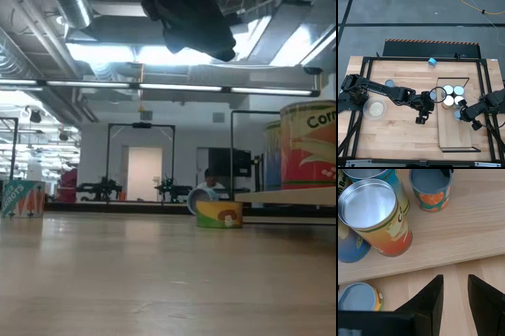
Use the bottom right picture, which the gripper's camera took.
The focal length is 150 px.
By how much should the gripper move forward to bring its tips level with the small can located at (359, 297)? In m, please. Approx. 0.113 m.
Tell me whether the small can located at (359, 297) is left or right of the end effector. Left, as far as I can tell.
